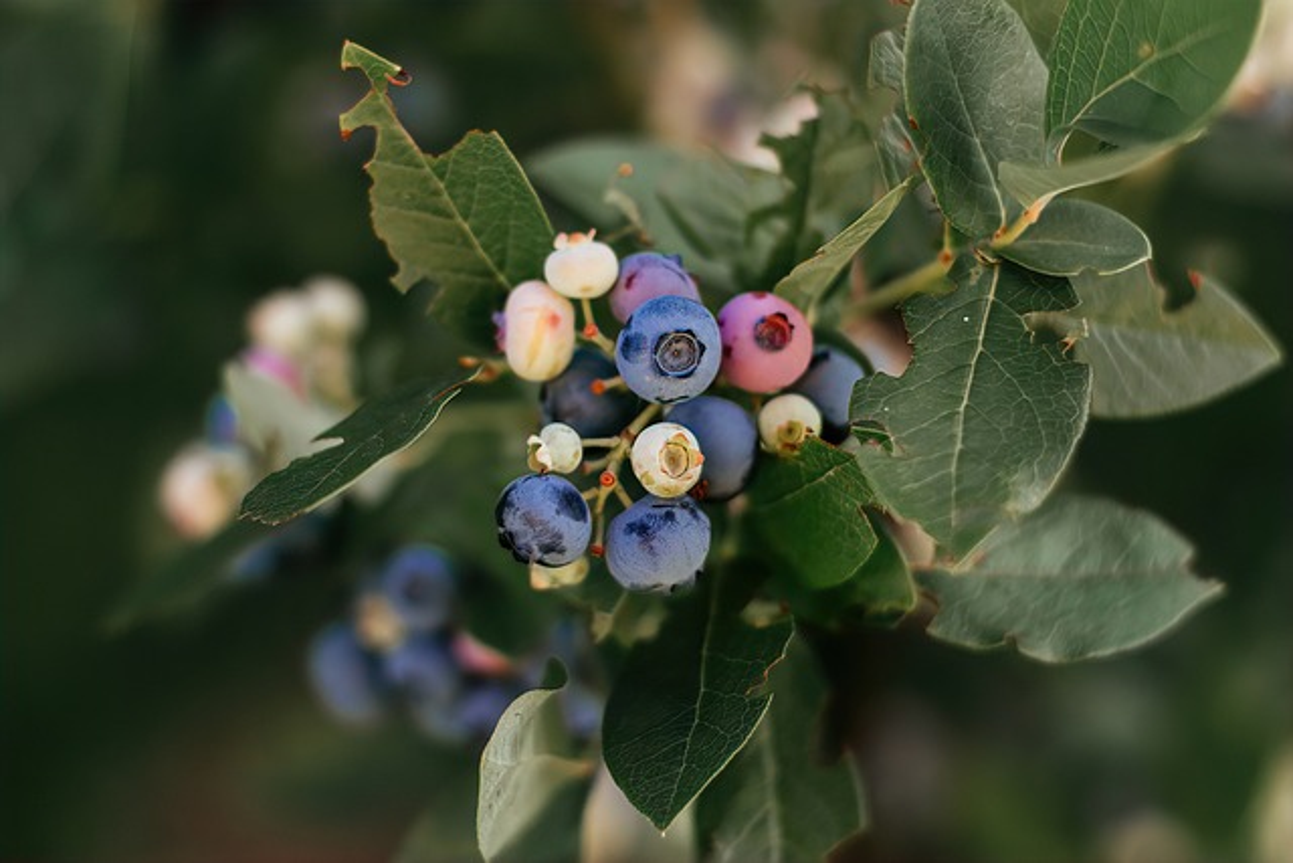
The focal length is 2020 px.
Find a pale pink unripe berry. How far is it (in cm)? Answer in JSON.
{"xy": [764, 342], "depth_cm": 24.7}
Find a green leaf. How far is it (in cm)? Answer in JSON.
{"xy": [449, 211], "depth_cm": 25.9}
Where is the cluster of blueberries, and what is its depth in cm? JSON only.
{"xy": [669, 415], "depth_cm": 24.8}
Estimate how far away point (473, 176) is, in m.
0.256
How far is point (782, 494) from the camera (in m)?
0.258
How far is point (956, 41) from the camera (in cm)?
23.5
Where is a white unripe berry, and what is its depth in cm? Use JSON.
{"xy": [538, 330], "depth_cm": 24.8}
